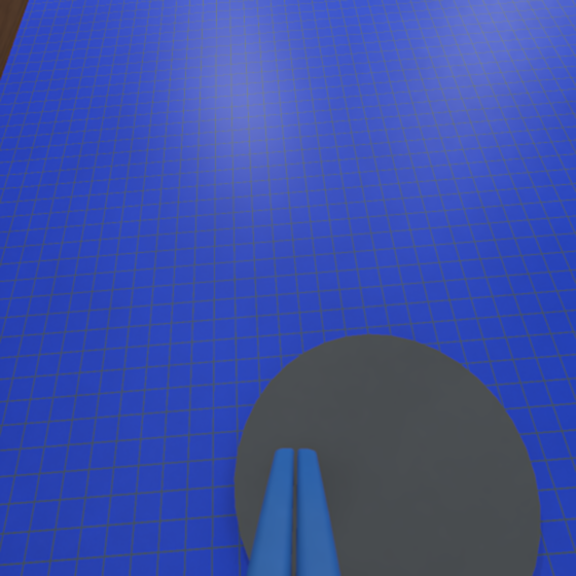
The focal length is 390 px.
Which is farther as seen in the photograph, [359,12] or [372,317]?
[359,12]

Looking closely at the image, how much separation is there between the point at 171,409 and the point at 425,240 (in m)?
0.131

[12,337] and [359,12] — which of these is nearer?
[12,337]

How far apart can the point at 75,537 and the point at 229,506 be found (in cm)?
5.3

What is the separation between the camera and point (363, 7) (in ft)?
0.840

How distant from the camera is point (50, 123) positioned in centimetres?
22.2

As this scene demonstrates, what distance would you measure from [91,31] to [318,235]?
21.5 centimetres

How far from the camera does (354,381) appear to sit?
5.89 inches

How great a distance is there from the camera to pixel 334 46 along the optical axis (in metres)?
0.240

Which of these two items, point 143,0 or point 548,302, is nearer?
point 548,302

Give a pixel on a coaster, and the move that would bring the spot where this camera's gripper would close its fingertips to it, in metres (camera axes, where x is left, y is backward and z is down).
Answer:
(397, 461), offset (-0.037, -0.056, 0.024)

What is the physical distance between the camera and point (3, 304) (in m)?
0.174

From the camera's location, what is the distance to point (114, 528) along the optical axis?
13.6 cm

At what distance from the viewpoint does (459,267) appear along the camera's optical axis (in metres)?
0.173

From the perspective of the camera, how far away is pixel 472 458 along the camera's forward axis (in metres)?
0.137

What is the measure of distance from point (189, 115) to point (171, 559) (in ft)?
0.680

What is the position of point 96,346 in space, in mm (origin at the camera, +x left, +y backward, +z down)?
(80, -164, 24)

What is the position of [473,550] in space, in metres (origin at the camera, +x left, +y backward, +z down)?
(-0.059, -0.125, 0.084)
